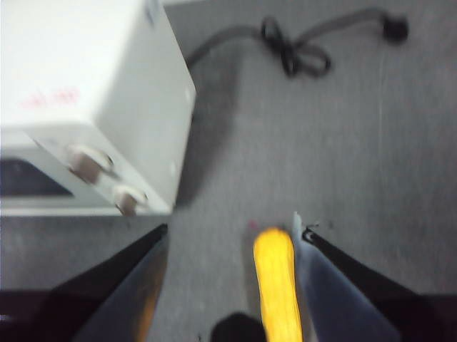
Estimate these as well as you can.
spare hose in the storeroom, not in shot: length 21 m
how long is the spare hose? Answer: 21 m
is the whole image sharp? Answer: No, it's soft and blurry in places, especially close to the camera.
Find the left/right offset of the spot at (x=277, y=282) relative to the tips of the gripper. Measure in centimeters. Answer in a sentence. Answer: The sideways correction needed to align the end effector with the spot at (x=277, y=282) is 4.2 cm to the right.
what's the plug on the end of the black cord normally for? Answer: connecting to mains power
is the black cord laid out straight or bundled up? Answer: bundled in the middle
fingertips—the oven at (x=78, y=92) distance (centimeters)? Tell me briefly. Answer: The oven at (x=78, y=92) sits 18.9 cm from the gripper's fingertips.
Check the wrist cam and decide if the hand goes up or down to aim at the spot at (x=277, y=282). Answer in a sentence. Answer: To aim directly at the spot at (x=277, y=282), the end effector must shift, in its own camera frame, down.
